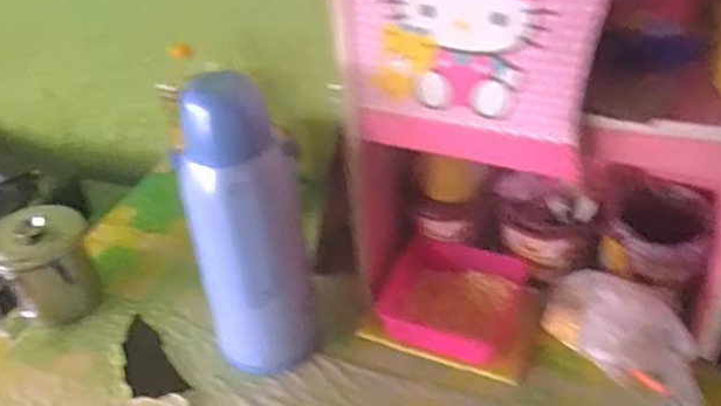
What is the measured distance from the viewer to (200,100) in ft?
2.28

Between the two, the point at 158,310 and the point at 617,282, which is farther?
the point at 158,310

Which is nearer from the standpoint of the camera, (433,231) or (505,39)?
(505,39)

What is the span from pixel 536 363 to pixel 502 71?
39.9 cm

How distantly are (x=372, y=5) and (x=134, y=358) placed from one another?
0.56 meters

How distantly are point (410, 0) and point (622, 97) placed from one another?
0.25m

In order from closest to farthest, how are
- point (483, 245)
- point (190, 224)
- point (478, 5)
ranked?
point (478, 5) → point (190, 224) → point (483, 245)

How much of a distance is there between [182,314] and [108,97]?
1.818 feet

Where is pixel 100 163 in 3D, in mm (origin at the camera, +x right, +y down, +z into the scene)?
(-551, -84, 1426)

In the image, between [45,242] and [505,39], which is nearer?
[505,39]

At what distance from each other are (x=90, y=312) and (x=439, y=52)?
649 mm

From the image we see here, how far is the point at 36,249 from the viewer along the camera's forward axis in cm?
90.7

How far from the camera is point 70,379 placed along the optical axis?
2.888 feet

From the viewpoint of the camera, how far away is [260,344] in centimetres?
85.5

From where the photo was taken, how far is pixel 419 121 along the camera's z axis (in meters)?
0.73

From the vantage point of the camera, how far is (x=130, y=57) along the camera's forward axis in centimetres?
125.3

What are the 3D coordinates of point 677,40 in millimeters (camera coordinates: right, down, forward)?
(307, -158, 679)

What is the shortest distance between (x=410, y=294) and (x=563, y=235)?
0.22 meters

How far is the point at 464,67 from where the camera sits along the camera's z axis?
66.6cm

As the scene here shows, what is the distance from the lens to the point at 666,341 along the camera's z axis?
781mm

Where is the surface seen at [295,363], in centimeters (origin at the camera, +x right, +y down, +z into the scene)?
(-8.4, 20.7, 87.1)

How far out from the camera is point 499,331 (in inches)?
35.66

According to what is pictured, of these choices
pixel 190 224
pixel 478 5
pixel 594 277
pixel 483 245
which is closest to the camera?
pixel 478 5
